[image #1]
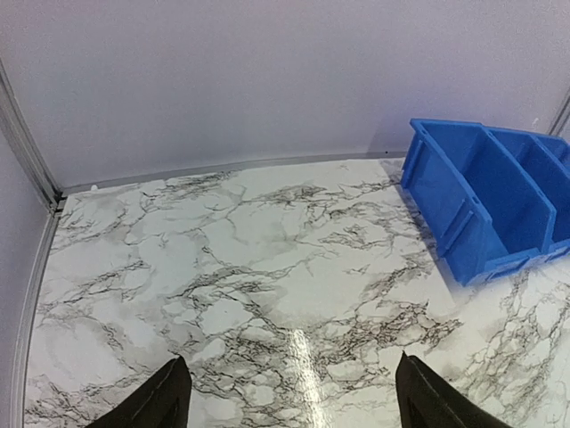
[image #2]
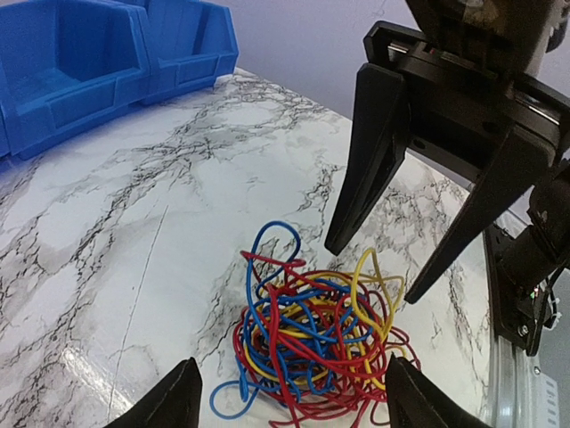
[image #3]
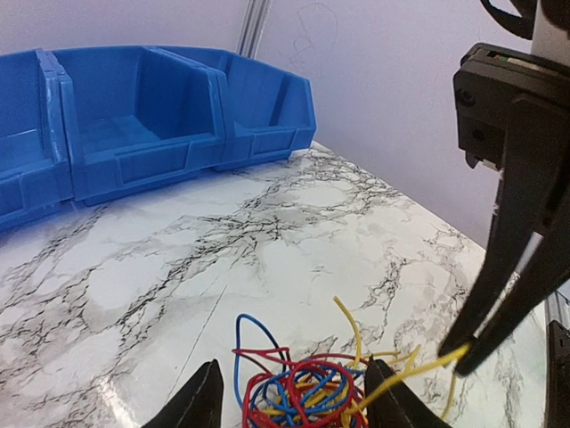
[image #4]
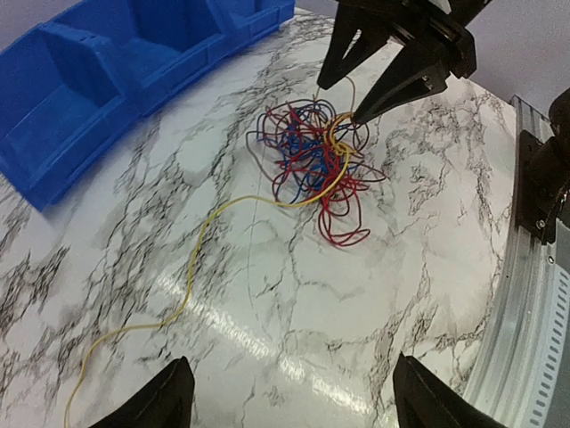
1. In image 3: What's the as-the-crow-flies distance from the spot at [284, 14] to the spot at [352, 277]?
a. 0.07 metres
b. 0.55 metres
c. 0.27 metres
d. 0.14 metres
b.
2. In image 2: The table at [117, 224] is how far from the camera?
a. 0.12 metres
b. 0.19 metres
b.
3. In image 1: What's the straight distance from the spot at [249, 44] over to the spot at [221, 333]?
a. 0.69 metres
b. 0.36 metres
b.
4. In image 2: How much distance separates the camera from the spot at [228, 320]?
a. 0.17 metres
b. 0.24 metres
a.
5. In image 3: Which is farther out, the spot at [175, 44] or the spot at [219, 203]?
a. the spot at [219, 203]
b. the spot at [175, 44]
b.
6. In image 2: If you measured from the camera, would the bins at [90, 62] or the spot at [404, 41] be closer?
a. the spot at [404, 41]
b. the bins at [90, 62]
a.
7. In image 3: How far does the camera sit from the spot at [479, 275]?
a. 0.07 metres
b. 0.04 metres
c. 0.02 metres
a.
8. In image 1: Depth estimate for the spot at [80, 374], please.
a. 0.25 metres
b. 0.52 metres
a.
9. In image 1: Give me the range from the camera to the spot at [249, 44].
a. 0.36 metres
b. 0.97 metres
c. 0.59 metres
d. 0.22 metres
a.
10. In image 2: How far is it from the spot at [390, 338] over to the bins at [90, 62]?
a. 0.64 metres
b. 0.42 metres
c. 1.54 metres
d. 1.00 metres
b.
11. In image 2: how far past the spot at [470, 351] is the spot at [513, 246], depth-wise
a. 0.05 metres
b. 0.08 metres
b.
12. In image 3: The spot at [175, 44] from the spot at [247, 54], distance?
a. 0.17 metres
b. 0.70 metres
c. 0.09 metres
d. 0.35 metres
a.
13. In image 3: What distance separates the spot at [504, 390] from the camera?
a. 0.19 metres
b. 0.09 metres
a.
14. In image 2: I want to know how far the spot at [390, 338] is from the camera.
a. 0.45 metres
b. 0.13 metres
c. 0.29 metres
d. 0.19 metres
d.
